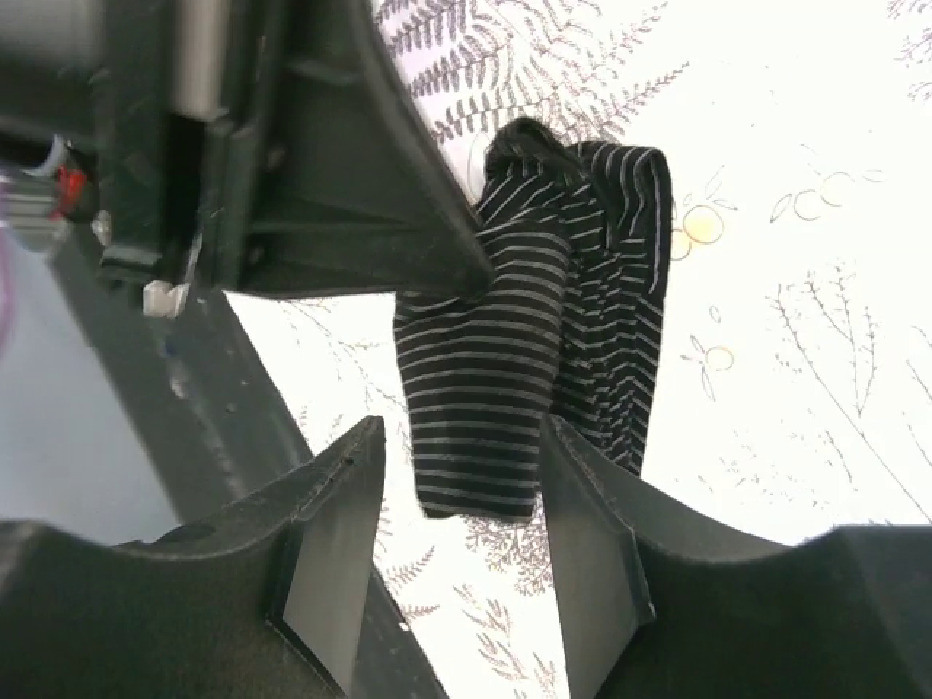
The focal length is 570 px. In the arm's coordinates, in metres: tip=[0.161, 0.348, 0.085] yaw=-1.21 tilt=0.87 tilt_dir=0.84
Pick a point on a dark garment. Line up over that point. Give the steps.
Dark garment: pixel (561, 341)
Where the gripper would land: (505, 409)
Error right in the image ≈ 0.008 m
Error up in the image ≈ 0.018 m
Image right, in the arm's axes = (cos(yaw), sin(yaw)) = (cos(-1.21), sin(-1.21)) = (0.353, -0.936)
Image up, in the arm's axes = (-sin(yaw), cos(yaw)) = (0.936, 0.353)
Move = error right · image right + error up · image up = 0.008 · (0.353, -0.936) + 0.018 · (0.936, 0.353) = (0.020, -0.001) m
Target = tip + move = (0.161, 0.348) + (0.020, -0.001) = (0.181, 0.347) m
Length of the move = √(0.020² + (-0.001)²) = 0.02002 m
Already lined up (within 0.02 m)? 0.02002 ≥ 0.02, so no
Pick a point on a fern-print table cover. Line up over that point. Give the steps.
Fern-print table cover: pixel (784, 108)
Where the gripper would land: (505, 409)
Error right in the image ≈ 0.070 m
Error up in the image ≈ 0.088 m
Image right, in the arm's axes = (cos(yaw), sin(yaw)) = (cos(-1.21), sin(-1.21)) = (0.353, -0.936)
Image up, in the arm's axes = (-sin(yaw), cos(yaw)) = (0.936, 0.353)
Move = error right · image right + error up · image up = 0.070 · (0.353, -0.936) + 0.088 · (0.936, 0.353) = (0.107, -0.034) m
Target = tip + move = (0.161, 0.348) + (0.107, -0.034) = (0.268, 0.314) m
Length of the move = √(0.107² + (-0.034)²) = 0.112 m
Already lined up (within 0.02 m)? 0.112 ≥ 0.02, so no
